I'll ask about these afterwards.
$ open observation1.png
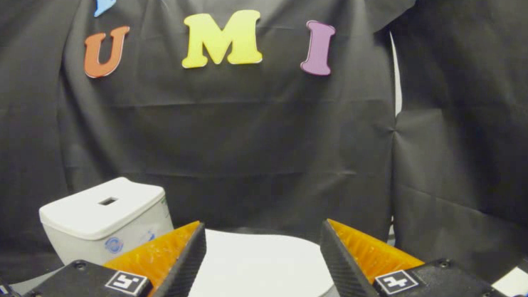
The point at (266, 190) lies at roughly 114.8 centimeters from the camera.
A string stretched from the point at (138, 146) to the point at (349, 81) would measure 114.3 centimeters.
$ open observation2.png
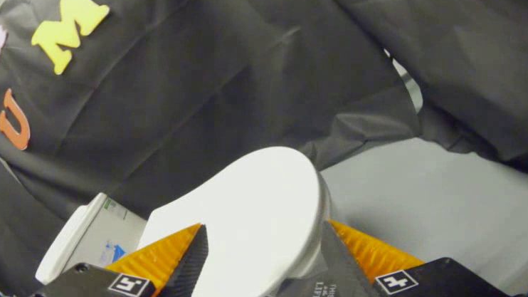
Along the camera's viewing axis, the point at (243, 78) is 86.7 centimeters out.
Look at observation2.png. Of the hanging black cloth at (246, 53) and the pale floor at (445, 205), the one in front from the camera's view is the pale floor.
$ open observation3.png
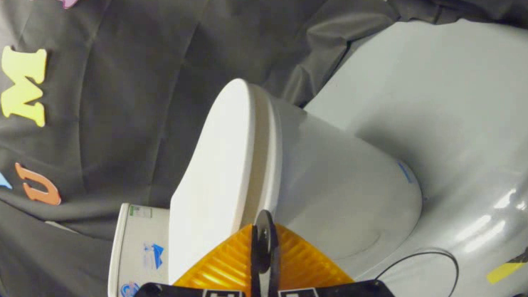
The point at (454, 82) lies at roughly 37.2 centimeters from the camera.
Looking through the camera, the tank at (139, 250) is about 43.8 centimeters away.
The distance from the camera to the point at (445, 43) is 39.3 centimeters.
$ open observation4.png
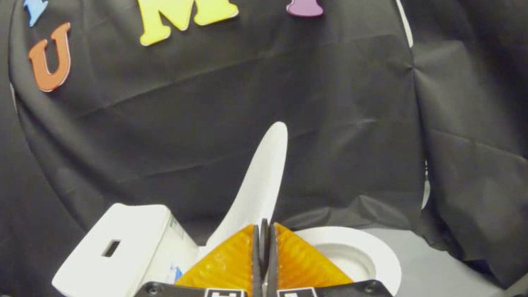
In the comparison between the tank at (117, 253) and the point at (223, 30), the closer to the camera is the tank at (117, 253).
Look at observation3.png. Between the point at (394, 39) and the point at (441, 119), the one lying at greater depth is the point at (394, 39).
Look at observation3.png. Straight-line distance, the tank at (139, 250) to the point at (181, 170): 71.2 centimeters.
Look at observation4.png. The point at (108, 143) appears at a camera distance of 88.7 centimeters.
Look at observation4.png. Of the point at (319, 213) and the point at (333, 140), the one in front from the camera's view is the point at (333, 140).
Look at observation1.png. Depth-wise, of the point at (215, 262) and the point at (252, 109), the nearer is the point at (215, 262).
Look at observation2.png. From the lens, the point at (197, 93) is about 86.4 centimeters away.
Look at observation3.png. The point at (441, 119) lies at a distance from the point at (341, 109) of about 38.8 centimeters.
